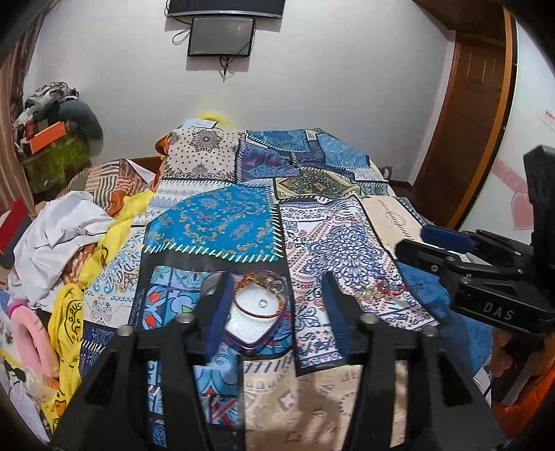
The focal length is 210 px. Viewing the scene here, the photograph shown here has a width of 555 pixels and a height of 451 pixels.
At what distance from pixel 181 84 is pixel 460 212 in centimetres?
197.6

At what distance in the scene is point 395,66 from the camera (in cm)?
122.9

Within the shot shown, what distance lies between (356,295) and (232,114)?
143.6cm

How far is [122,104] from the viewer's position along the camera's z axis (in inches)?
39.93

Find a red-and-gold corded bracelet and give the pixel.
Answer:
(258, 298)

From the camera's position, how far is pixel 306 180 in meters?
0.551

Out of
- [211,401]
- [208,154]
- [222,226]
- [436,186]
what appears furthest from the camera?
[436,186]

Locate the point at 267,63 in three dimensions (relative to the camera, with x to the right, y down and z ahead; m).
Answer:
(-0.074, -1.065, 1.128)

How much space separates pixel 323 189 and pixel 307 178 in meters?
0.054

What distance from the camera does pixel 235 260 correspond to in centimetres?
30.7

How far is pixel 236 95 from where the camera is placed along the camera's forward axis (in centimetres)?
124.0

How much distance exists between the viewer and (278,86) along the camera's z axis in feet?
4.119

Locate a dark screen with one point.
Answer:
[220, 36]

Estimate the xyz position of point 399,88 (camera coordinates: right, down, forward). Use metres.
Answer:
(1.064, -1.182, 1.371)

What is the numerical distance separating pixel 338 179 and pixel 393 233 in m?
0.273

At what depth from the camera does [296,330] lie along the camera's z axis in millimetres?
204

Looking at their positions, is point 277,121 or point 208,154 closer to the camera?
point 208,154

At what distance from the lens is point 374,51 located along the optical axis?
44.64 inches

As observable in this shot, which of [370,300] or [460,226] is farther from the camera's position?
[460,226]
